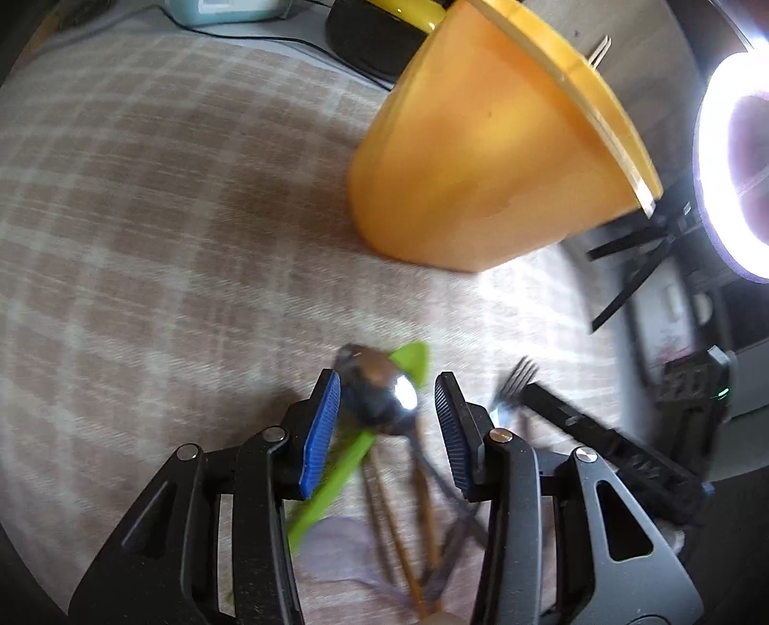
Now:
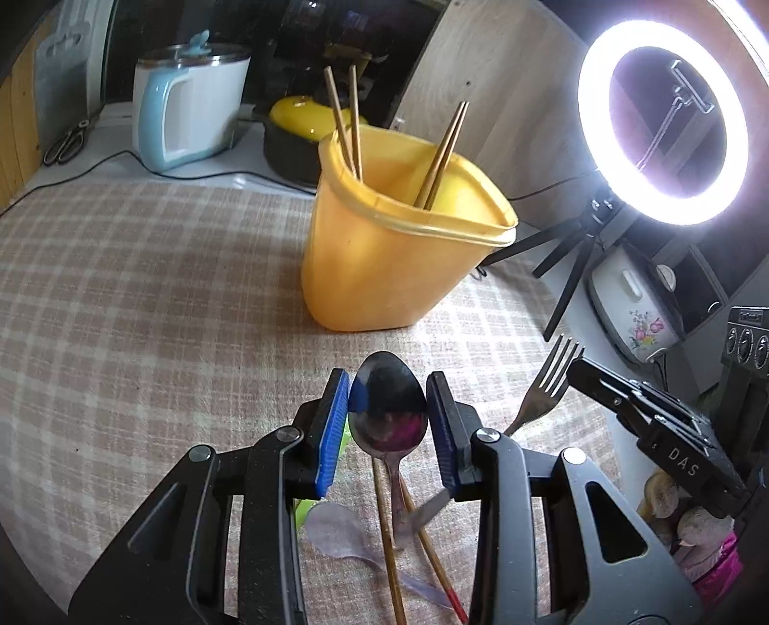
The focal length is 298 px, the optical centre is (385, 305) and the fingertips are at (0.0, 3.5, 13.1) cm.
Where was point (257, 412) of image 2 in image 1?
[246, 362]
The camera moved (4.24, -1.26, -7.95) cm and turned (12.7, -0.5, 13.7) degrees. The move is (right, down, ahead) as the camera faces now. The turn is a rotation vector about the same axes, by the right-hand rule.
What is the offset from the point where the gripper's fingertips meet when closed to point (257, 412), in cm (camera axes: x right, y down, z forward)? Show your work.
In image 1: (246, 362)
Lens distortion: too large to triangulate
Depth by eye ≈ 19.0 cm
Right of the camera ≈ -9.2 cm
Down from the camera ≈ 7.7 cm
From the fingertips = (right, down, depth) − fingertips = (-9.2, 7.7, 19.0) − (0.0, 3.5, 13.1) = (-9.2, 4.2, 5.9) cm
If I closed now, would that point be between the fingertips? no
